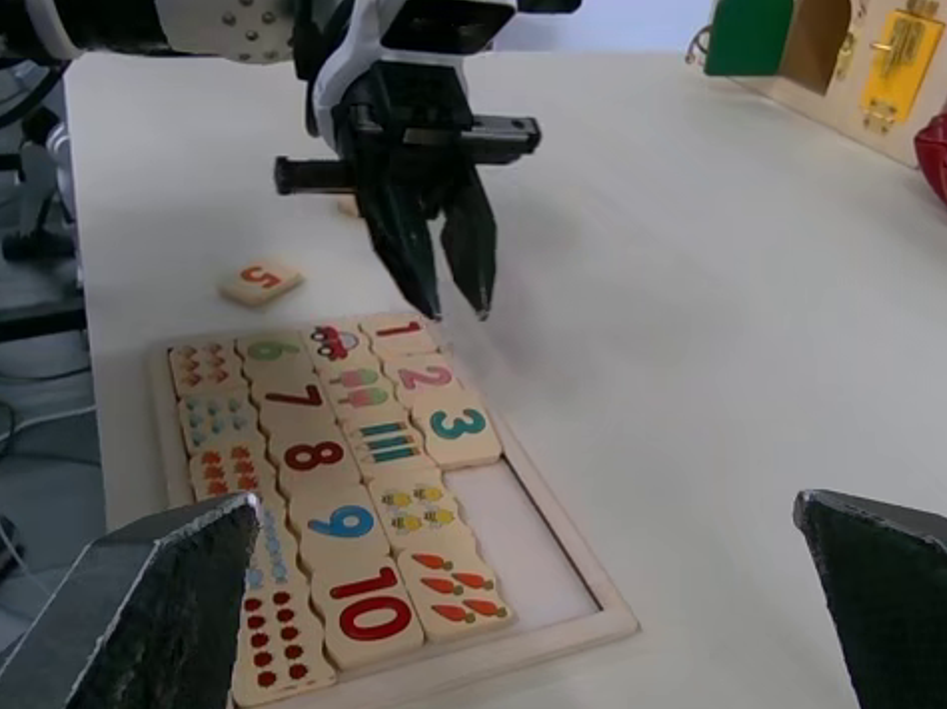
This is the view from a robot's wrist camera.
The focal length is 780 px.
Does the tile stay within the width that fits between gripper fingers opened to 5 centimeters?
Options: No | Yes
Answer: Yes
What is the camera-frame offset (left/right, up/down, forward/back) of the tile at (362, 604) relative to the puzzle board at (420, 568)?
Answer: left 1.7 centimeters, down 0.9 centimeters, back 1.3 centimeters
